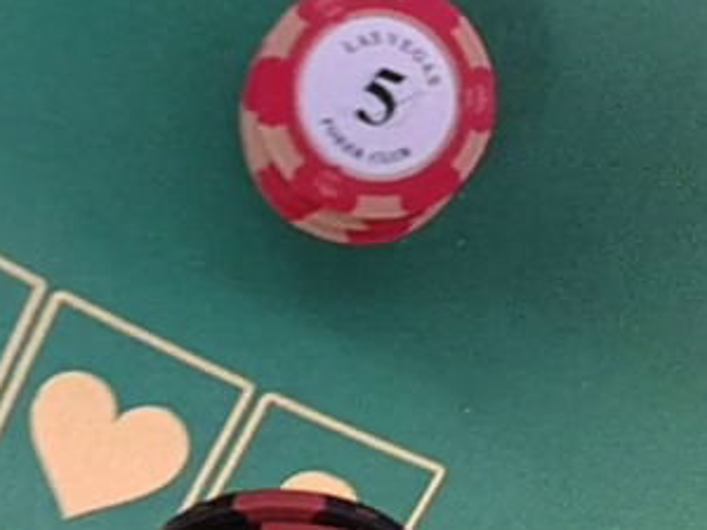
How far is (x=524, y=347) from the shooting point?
0.552ft

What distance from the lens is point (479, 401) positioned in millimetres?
168

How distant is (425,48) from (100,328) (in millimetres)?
80

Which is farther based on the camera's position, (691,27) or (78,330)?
(691,27)

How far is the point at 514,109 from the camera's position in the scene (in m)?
0.161

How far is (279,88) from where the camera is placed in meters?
0.123

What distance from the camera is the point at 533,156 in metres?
0.163

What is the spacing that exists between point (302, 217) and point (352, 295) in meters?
0.031

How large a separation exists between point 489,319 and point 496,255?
0.044 ft

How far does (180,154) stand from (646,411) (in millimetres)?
120

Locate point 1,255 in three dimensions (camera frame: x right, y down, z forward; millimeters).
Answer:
(-67, -1, 142)

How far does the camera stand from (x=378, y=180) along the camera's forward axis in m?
0.128

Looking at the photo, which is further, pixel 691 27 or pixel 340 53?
pixel 691 27

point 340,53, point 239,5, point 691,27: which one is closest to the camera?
point 340,53

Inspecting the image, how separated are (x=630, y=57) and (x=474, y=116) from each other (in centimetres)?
5.8

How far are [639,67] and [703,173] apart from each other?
1.16 inches

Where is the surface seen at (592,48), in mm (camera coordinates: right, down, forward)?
(52, -45, 163)

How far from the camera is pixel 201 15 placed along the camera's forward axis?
0.473ft

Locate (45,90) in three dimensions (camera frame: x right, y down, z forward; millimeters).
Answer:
(-58, -32, 140)

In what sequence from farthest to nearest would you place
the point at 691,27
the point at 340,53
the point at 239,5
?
the point at 691,27 > the point at 239,5 > the point at 340,53

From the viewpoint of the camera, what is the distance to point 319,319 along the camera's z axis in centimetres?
15.7

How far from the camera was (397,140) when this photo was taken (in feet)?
0.421

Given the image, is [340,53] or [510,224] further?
[510,224]
